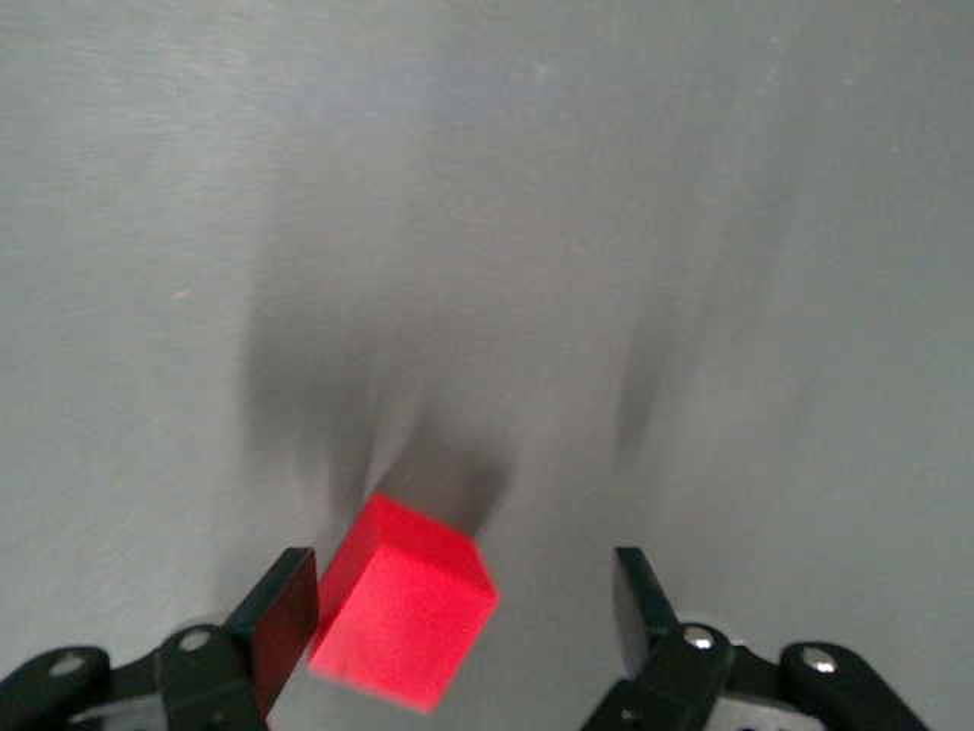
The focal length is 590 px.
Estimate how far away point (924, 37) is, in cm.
19.0
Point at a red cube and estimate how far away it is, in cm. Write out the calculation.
Location: (404, 622)
Opposite edges: (360, 690), (442, 525)
Span in pixels = sqrt((442 - 360)^2 + (690 - 525)^2) = 184 px
Physical span: about 4.7 cm
Distance = focal length * physical span / span in pixels = 590 * 4.7 / 184 = 15.1 cm
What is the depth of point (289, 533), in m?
0.166
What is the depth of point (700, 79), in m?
0.174
